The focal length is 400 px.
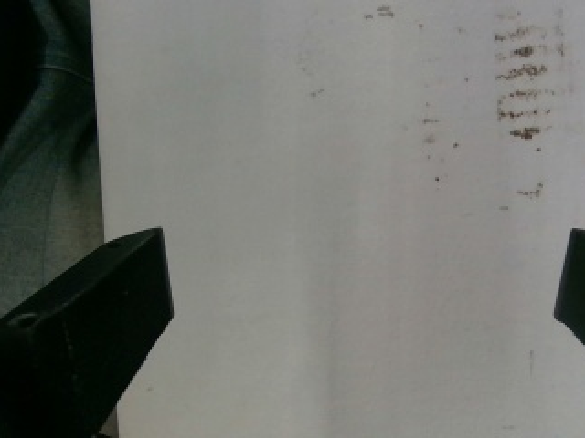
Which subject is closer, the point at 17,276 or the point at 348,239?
the point at 348,239

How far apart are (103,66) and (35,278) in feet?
0.573

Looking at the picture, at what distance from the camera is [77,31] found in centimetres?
32.7

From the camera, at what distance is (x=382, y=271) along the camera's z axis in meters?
0.213

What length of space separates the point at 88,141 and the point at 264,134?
184 mm

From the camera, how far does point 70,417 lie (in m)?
0.065

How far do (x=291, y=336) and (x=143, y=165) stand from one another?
0.400 feet

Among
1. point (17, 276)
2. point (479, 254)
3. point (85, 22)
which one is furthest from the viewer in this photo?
point (85, 22)

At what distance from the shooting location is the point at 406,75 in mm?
210

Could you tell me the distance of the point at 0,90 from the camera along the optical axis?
30.1cm

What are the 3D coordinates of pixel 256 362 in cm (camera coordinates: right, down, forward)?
(-1.9, 7.8, 21.8)

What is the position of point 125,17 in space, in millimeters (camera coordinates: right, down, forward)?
(-88, -108, 218)

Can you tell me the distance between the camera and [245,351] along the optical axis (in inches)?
8.59

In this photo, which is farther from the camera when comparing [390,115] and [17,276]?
[17,276]

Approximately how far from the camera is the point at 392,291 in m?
0.213

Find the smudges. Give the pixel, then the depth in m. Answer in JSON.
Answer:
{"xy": [523, 83], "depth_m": 0.206}

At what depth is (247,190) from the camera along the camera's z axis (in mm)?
216

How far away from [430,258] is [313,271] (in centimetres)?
6.4
